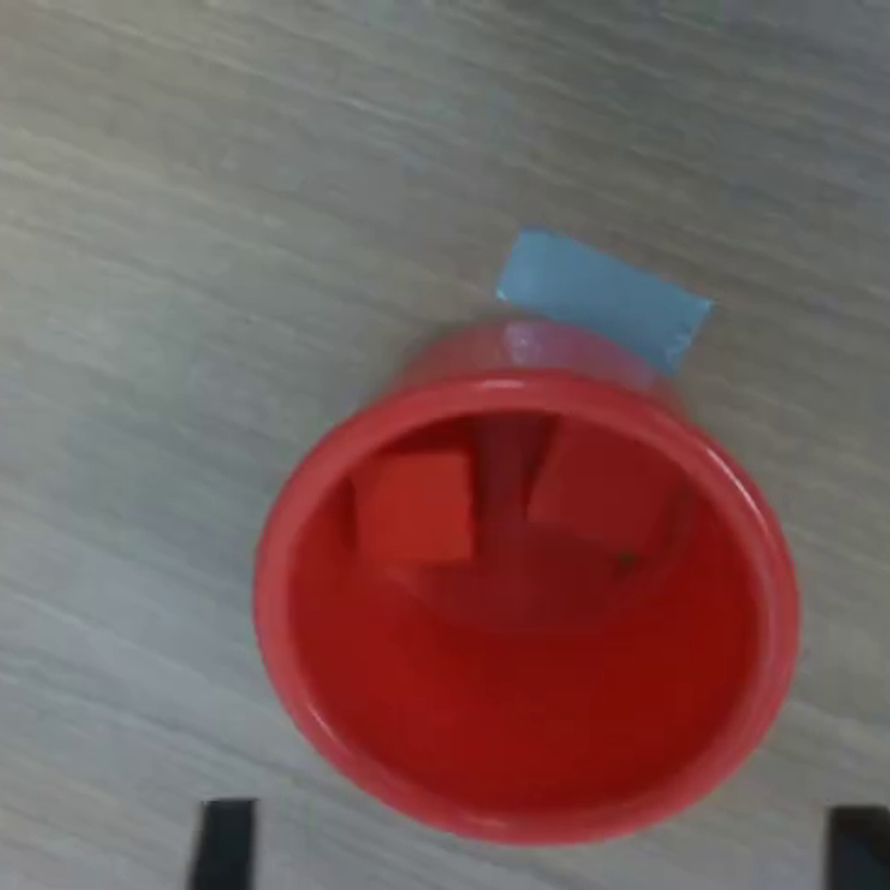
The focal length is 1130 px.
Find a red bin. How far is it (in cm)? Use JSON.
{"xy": [527, 588], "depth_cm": 27.2}
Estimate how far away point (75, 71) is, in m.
0.258
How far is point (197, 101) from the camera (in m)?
0.255
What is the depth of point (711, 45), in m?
0.230
